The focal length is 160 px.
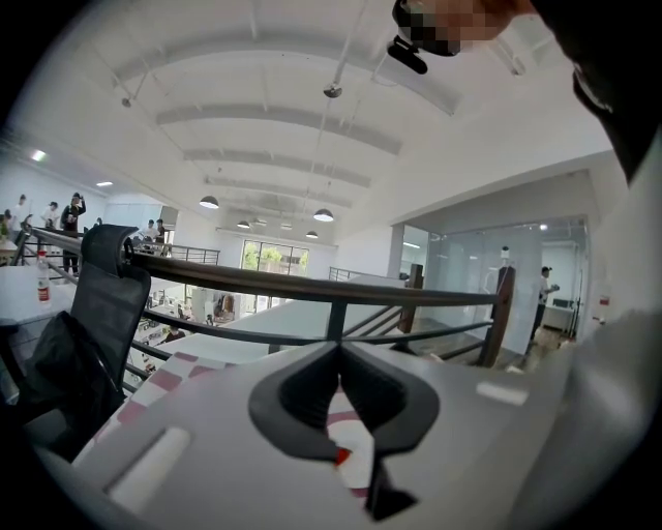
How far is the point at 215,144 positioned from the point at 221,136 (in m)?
0.39

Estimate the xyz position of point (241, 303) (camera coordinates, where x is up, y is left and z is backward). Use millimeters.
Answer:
(-1348, 3237, -4902)

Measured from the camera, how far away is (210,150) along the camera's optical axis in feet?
9.17

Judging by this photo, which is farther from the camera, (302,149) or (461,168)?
(302,149)

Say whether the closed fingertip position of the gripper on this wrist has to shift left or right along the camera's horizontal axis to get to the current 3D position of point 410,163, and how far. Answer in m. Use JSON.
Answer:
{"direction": "right", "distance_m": 1.411}

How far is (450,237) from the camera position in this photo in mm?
3578

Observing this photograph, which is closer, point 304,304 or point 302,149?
point 304,304

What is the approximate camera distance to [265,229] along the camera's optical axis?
5.27 meters

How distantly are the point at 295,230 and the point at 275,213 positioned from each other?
0.96m

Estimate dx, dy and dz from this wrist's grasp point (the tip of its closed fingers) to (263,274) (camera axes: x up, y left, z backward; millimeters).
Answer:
(22, 237, -367)

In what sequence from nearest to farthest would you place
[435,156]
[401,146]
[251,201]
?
[435,156]
[401,146]
[251,201]

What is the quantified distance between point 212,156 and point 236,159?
2.299 feet

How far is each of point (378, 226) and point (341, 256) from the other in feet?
5.99

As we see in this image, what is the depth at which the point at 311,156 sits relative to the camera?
3.23 meters

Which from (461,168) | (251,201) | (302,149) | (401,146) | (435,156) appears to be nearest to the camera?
(461,168)

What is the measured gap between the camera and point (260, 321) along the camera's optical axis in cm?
173.8

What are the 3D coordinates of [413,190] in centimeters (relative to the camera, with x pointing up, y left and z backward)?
(128.8, -136.4, -239.0)

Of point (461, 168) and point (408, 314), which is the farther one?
point (408, 314)

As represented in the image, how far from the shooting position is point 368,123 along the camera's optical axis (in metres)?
2.23

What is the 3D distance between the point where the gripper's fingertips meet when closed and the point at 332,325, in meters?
0.47

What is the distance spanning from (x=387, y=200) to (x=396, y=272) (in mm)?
1644

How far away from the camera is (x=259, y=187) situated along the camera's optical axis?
421.4 centimetres

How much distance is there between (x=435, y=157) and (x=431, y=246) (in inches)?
98.30

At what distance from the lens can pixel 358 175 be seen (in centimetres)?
374.2

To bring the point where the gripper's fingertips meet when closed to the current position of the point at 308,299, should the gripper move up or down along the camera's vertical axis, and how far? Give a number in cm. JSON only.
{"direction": "down", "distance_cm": 6.4}

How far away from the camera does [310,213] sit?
5.52 meters

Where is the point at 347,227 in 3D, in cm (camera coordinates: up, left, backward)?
(130.5, -43.4, -524.5)
